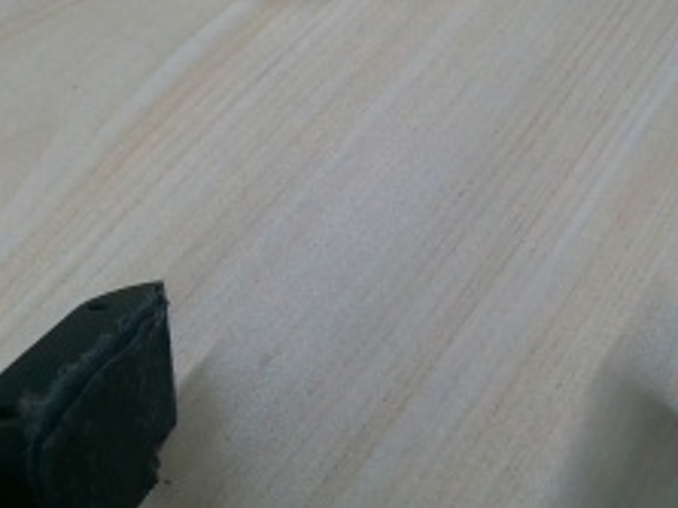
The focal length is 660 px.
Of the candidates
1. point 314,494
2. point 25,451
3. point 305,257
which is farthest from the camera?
point 305,257

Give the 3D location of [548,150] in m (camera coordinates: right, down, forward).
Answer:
(0.041, -0.020, 0.128)

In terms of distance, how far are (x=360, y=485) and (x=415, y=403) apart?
0.051 feet

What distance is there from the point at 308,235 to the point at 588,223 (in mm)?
51

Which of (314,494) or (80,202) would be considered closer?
(314,494)

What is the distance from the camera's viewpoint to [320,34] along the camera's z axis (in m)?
0.146

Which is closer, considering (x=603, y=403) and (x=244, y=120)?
(x=603, y=403)

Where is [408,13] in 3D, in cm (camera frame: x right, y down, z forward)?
(1.6, -5.4, 14.9)

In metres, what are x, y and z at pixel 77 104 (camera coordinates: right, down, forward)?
(-0.053, -0.030, 0.139)

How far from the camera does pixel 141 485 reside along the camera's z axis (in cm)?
8.0

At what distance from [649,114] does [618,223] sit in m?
0.028

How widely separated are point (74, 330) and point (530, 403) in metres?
0.068

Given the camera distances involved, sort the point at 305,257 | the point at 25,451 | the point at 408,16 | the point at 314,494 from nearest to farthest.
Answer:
1. the point at 25,451
2. the point at 314,494
3. the point at 305,257
4. the point at 408,16

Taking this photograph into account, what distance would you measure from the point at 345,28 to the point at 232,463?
95 mm

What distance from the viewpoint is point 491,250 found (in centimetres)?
11.7

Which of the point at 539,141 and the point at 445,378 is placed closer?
the point at 445,378

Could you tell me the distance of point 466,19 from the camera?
5.78 inches

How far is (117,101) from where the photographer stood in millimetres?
139

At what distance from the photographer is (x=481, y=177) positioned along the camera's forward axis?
126 mm

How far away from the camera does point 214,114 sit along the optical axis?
136 mm

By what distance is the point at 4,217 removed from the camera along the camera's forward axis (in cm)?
12.6

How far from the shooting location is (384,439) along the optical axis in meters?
0.102

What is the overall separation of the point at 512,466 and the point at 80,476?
0.204 ft
